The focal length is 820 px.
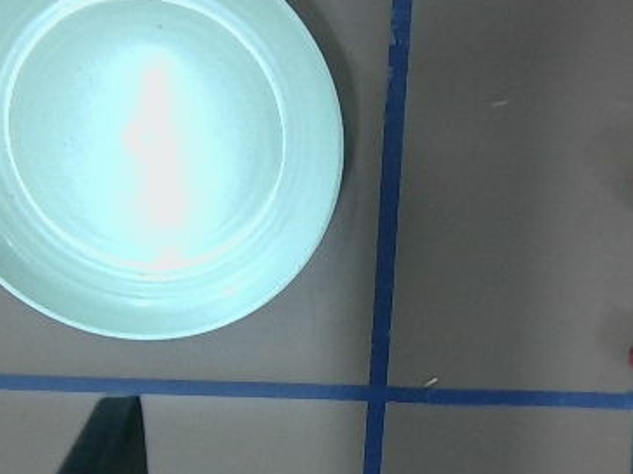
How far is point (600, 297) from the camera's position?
0.433 meters

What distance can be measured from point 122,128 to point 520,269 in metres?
0.216

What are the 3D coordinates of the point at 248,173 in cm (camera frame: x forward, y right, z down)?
(40.6, -3.4, -3.2)

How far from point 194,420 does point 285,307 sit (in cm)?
8.7

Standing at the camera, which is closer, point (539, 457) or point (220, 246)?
point (220, 246)

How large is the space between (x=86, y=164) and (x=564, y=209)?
24.2 cm

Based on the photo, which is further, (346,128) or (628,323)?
(628,323)

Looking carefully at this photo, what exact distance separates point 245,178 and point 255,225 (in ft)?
0.080

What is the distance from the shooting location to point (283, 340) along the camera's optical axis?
0.445m

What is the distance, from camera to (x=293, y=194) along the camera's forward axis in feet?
1.324

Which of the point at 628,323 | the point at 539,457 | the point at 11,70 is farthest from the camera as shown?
the point at 539,457

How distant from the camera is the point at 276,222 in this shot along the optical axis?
40.9 cm

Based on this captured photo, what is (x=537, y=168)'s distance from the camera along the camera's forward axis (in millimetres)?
409

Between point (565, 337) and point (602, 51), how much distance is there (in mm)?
153

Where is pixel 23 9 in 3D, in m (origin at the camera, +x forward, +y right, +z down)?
(0.374, -0.134, -0.105)

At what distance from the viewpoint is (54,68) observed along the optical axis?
39.0 cm

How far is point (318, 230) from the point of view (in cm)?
40.0

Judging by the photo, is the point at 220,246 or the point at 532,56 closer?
the point at 532,56

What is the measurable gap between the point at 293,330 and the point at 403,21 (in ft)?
0.564

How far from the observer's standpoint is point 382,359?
1.469 feet

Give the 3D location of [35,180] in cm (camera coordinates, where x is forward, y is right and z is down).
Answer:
(40.9, -14.0, -2.8)

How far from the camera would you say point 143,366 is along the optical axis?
453 mm

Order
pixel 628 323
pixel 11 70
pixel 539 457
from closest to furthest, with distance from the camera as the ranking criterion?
1. pixel 11 70
2. pixel 628 323
3. pixel 539 457
